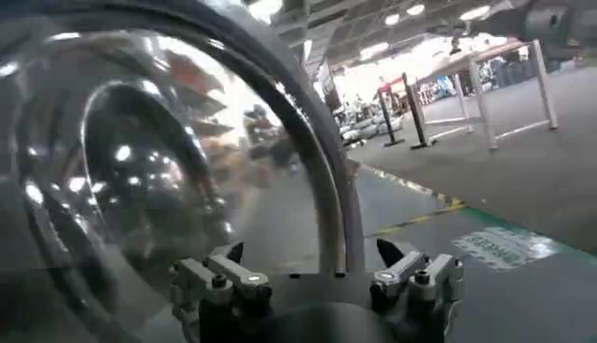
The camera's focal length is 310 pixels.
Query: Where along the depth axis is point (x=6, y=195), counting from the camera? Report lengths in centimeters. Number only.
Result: 26.1
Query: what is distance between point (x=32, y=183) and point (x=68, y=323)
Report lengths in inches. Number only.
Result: 5.3
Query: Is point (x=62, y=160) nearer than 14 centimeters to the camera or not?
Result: nope
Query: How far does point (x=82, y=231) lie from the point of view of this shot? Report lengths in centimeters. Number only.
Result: 31.9
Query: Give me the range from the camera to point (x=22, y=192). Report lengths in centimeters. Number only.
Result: 27.6
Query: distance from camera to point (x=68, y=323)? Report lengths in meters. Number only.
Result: 0.278
